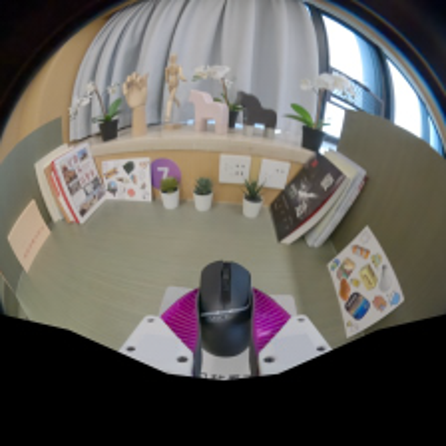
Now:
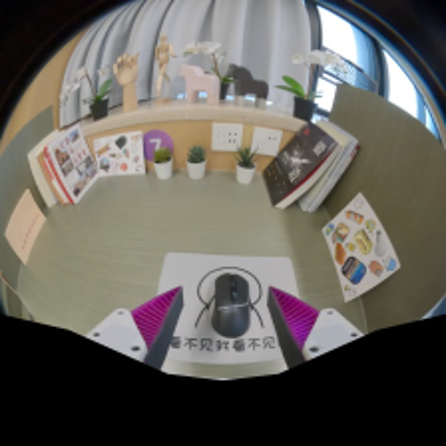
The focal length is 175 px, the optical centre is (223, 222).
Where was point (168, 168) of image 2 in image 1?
[174, 198]
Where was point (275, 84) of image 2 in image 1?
[284, 113]
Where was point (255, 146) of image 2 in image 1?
[263, 179]
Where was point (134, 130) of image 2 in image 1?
[142, 156]
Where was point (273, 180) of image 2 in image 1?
[280, 214]
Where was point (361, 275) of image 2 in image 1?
[364, 311]
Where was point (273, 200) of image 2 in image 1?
[279, 235]
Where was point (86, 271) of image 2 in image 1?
[87, 293]
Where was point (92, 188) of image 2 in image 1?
[98, 210]
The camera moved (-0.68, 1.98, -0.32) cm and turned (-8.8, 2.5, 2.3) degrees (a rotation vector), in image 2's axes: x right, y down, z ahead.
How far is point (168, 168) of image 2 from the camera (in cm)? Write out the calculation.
Match in image 1: (174, 198)
Lens distortion: small
Without the rotation = (174, 198) rotated by (8.8, -2.5, -2.3) degrees = (162, 172)
Parallax in x = 162 - 168 = -6 px, too small to triangulate
Estimated depth ≈ 48.3 cm
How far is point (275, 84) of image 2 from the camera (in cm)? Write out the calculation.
Match in image 1: (284, 113)
Lens distortion: too large to triangulate
Estimated depth ≈ 58.5 cm
